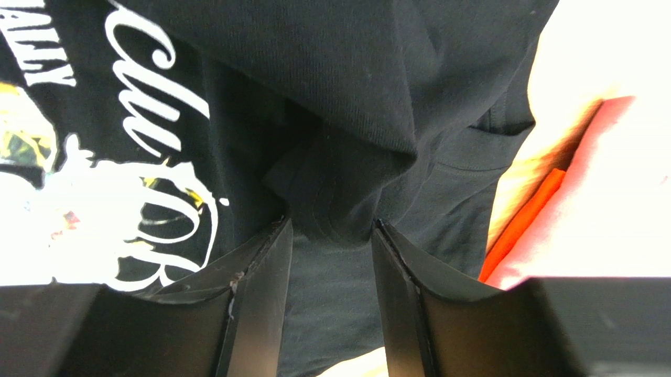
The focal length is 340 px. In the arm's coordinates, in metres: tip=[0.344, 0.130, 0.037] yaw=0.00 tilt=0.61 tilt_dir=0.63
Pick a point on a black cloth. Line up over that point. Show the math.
Black cloth: at (341, 113)
Where the gripper would land: (329, 226)
Error right in the picture ≈ -0.002 m
Error up in the picture ≈ 0.056 m
Picture right, in the arm's axes = (cos(yaw), sin(yaw)) = (cos(0.00), sin(0.00)) = (1.000, 0.000)
Picture up, in the arm's axes = (-sin(yaw), cos(yaw)) = (0.000, 1.000)
Move = error right * picture right + error up * picture up = -0.002 * (1.000, 0.000) + 0.056 * (0.000, 1.000) = (-0.002, 0.056) m
New position = tip + move = (0.344, 0.130) + (-0.002, 0.056) = (0.342, 0.186) m
Length of the move = sqrt((-0.002)^2 + 0.056^2) = 0.056 m
Lined up to begin with (within 0.02 m)? 0.056 >= 0.02, so no
